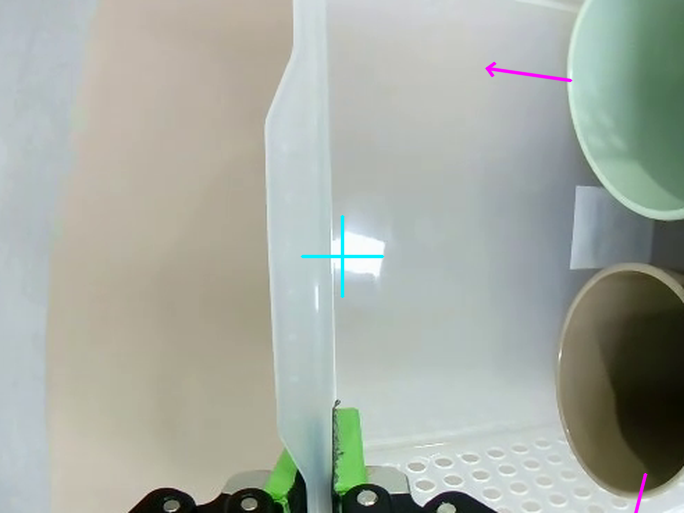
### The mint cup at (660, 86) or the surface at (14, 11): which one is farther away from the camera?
surface at (14, 11)

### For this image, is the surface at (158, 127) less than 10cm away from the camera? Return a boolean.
false

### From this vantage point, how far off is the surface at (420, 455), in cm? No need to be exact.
22

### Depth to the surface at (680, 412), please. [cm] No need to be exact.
18

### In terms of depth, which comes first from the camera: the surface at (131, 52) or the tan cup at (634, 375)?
tan cup at (634, 375)

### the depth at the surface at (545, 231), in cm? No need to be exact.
22

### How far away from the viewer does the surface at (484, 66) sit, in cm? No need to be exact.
20

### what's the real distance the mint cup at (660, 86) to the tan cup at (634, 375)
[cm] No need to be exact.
12

